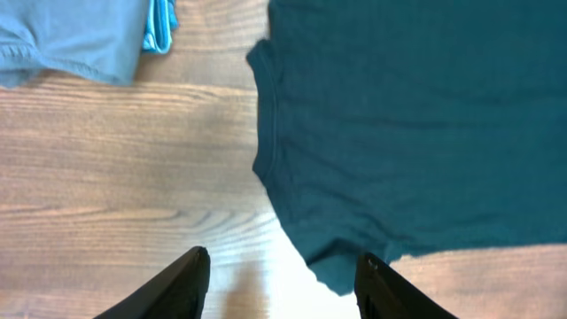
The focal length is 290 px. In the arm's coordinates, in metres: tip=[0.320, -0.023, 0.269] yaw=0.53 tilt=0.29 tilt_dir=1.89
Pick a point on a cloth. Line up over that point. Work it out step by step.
Cloth: at (410, 164)
Spot straight below the gripper: (269, 150)
Gap right in the image ≈ 0.187 m
Gap up in the image ≈ -0.018 m
Image right, in the arm's axes = (cos(yaw), sin(yaw)) = (cos(0.53), sin(0.53)) = (0.863, 0.506)
Image up, in the arm's axes = (-sin(yaw), cos(yaw)) = (-0.506, 0.863)
Move = gap right × image right + gap up × image up = 0.187 × (0.863, 0.506) + (-0.018) × (-0.506, 0.863) = (0.170, 0.079) m
New position = tip + move = (0.320, -0.023) + (0.170, 0.079) = (0.490, 0.056) m
Distance to move = √(0.170² + 0.079²) = 0.187 m
Lined up to begin with (within 0.02 m)? 0.187 ≥ 0.02, so no
